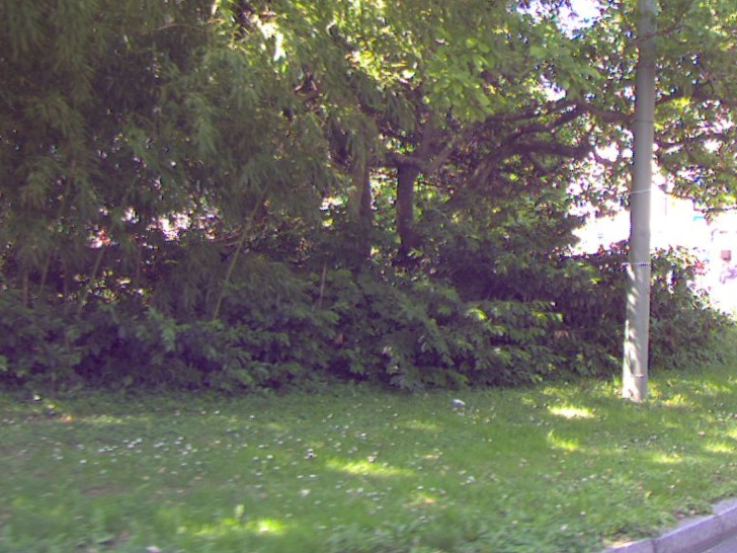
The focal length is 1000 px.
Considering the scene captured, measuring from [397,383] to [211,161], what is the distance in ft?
9.02

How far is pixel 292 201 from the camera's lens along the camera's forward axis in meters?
9.10

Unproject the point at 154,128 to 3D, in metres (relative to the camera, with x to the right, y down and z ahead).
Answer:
(-1.88, -1.25, 8.65)

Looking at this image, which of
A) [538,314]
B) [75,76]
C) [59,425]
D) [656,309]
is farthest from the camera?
[656,309]

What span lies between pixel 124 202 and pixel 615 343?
5.80m

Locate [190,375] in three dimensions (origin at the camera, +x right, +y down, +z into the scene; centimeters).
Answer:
(-159, 84, 884)

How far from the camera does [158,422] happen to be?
7061 mm

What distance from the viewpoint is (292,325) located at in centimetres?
1005

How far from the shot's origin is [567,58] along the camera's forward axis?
8.90 metres

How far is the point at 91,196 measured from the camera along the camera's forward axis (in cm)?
830

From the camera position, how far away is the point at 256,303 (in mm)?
9346

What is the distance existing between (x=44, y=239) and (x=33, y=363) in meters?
1.02

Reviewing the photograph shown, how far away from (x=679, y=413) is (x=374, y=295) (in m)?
3.88

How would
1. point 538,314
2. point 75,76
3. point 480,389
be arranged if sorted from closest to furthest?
1. point 75,76
2. point 480,389
3. point 538,314

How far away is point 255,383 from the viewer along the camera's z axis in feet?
29.3

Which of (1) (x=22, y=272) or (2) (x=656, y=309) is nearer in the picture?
(1) (x=22, y=272)

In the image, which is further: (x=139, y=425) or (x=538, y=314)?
(x=538, y=314)

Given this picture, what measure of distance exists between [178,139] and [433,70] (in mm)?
2291

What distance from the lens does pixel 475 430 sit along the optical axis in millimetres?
7573

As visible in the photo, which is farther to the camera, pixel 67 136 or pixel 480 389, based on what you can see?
pixel 480 389

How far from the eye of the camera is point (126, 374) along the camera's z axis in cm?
870

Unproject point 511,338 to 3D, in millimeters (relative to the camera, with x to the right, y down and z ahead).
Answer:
(1523, 642, 10725)

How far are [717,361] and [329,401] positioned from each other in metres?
6.28
